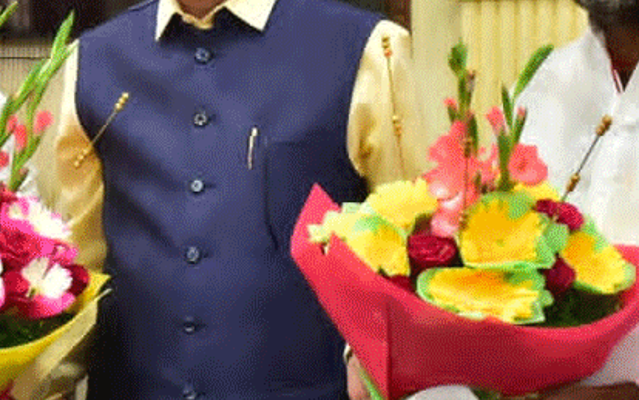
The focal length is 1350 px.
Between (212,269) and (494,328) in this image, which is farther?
(212,269)

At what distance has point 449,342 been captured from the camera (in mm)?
1273

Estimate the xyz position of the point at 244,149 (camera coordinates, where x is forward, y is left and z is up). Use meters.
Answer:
(1.69, 0.09, 0.06)

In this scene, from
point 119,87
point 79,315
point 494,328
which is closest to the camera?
point 494,328

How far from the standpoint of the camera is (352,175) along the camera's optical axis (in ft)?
5.73

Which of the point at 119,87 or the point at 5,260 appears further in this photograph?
the point at 119,87

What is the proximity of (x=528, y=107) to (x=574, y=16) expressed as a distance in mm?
2448

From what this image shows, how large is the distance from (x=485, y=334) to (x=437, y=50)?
10.3ft

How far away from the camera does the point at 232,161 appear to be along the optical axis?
5.55ft

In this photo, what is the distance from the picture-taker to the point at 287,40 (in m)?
1.74

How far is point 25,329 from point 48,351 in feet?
0.30

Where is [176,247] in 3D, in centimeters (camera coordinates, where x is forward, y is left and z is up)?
(169, 18, -6)

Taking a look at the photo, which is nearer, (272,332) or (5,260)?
(5,260)

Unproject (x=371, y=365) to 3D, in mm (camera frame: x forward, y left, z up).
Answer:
(1371, -52, -168)

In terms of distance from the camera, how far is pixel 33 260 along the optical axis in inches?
55.9

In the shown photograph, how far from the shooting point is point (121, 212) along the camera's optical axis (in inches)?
68.2

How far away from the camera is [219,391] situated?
1681 millimetres

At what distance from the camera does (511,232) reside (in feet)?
4.18

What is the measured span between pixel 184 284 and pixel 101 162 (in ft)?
0.71

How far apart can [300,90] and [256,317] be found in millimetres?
291

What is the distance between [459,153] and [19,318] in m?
0.50

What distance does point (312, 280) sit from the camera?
4.62ft

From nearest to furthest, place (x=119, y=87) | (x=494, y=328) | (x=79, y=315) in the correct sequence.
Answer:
(x=494, y=328) → (x=79, y=315) → (x=119, y=87)
